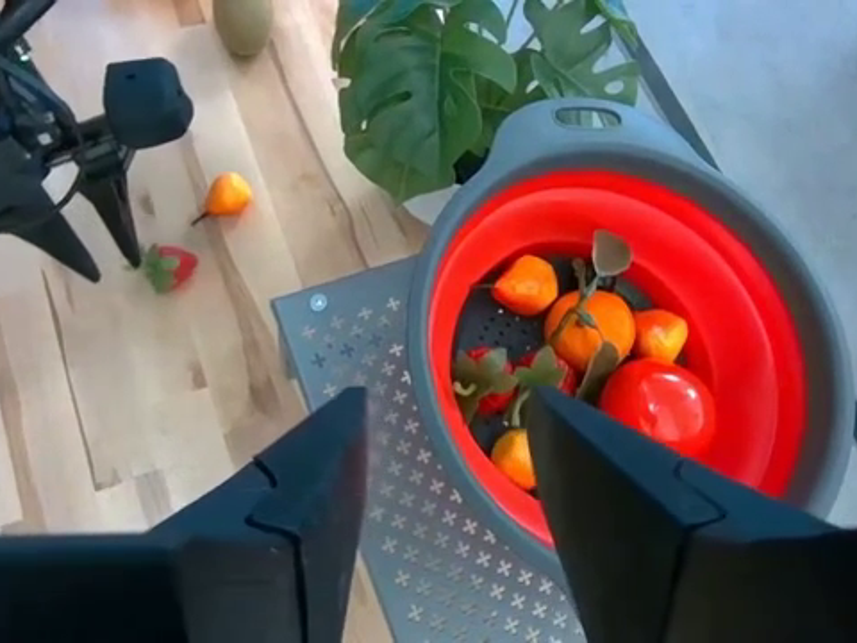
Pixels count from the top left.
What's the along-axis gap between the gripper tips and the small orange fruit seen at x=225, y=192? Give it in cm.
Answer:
about 35.1 cm
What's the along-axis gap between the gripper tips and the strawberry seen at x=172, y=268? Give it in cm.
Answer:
about 31.6 cm
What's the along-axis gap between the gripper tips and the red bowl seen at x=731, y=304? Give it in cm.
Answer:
about 18.3 cm
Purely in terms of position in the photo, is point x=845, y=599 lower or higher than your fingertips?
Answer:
lower
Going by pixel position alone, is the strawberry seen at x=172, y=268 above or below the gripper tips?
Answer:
above
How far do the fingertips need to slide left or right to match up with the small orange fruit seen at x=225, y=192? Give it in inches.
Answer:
5.8 in left
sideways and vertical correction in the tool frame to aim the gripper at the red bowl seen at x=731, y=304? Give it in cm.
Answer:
15.4 cm right, then 4.1 cm down
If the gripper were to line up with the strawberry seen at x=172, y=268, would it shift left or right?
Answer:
left
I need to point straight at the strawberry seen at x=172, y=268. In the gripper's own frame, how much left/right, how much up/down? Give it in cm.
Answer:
18.2 cm left, then 6.0 cm down
